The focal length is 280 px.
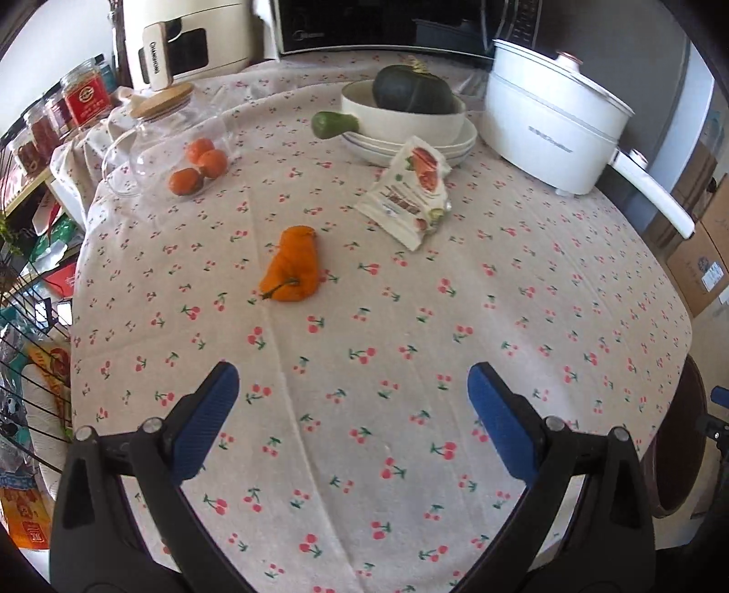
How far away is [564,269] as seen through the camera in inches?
8.84

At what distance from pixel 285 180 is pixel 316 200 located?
54 mm

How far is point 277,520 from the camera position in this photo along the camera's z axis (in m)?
0.124

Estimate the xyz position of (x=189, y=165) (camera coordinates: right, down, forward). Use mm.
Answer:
(-233, -173, 325)

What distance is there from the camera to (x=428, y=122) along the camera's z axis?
0.236 metres

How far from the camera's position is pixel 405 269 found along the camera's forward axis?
0.228 metres

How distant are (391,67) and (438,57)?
0.671ft

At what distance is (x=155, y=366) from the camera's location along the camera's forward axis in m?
0.175

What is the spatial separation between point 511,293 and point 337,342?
0.485 ft

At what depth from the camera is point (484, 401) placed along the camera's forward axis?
0.090 m

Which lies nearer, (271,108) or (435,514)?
(435,514)

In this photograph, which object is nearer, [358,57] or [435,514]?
[435,514]

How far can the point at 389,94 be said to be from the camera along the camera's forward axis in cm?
25.6

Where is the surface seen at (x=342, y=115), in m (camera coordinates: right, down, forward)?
(-0.010, -0.176, 0.249)

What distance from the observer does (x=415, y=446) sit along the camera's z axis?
15.3cm

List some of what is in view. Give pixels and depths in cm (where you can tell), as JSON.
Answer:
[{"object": "glass jar", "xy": [151, 136]}, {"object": "white electric pot", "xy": [551, 122], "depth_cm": 23.1}, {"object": "microwave", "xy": [387, 23]}, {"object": "orange peel", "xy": [291, 267], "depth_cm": 19.7}, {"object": "crumpled snack wrapper", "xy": [407, 194], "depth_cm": 25.3}, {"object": "cherry-print tablecloth", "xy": [410, 319], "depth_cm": 20.3}]

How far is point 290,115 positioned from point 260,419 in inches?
16.35

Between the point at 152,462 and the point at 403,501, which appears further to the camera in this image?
the point at 403,501
